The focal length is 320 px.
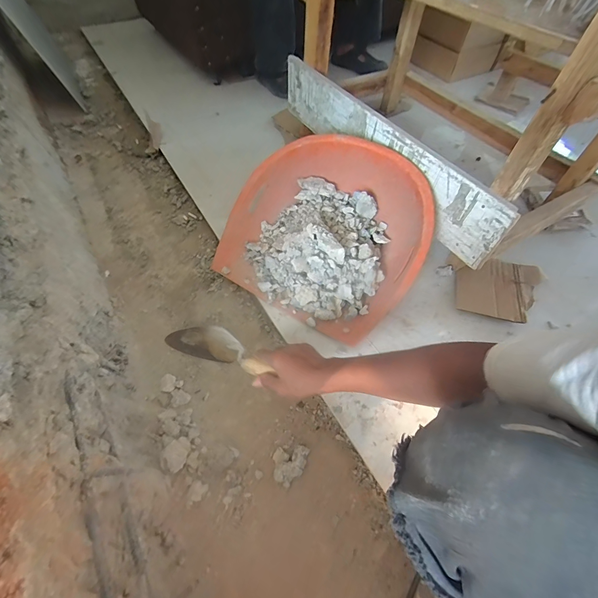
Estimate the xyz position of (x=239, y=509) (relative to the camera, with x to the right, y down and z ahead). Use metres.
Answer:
(-0.096, 0.337, 0.517)

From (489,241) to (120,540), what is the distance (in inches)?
29.53

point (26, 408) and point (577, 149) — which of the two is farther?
point (577, 149)

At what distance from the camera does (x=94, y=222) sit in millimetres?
873

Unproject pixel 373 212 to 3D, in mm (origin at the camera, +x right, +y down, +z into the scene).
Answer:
(178, -208, 775)

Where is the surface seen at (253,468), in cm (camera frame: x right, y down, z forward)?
(-7.8, 29.1, 55.5)

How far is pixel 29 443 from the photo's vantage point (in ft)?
1.166

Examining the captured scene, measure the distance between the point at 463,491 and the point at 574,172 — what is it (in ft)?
2.810

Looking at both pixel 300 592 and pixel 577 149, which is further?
pixel 577 149

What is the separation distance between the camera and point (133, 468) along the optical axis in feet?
1.553

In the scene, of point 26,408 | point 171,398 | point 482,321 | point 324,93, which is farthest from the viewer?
point 324,93

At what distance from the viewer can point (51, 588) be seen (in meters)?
0.291

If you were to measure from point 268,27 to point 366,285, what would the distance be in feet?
3.636

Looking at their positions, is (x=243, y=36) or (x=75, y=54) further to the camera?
(x=75, y=54)

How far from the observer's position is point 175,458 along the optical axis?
0.533 metres

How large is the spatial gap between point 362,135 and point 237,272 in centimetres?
46.7

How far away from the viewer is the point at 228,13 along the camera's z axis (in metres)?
1.125

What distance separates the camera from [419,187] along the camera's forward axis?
662 millimetres

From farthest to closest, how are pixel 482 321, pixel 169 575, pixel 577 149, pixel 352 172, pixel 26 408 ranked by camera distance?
pixel 577 149
pixel 352 172
pixel 482 321
pixel 169 575
pixel 26 408

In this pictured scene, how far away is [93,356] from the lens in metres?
0.519

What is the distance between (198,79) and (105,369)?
125.7cm

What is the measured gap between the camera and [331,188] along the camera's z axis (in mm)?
800

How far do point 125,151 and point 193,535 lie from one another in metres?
1.109
